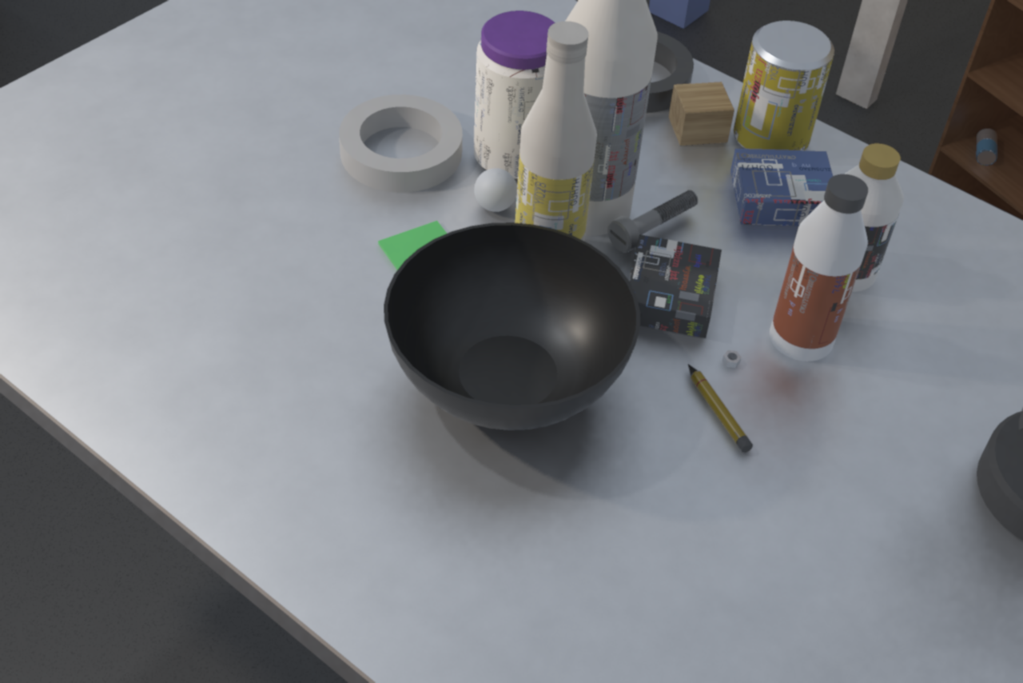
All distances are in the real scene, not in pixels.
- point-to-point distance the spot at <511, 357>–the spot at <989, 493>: 14.8 inches
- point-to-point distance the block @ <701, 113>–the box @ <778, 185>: 4.2 inches
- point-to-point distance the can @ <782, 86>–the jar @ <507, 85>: 10.0 inches
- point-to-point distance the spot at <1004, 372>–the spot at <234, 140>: 28.1 inches
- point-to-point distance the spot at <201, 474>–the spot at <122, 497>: 39.0 inches
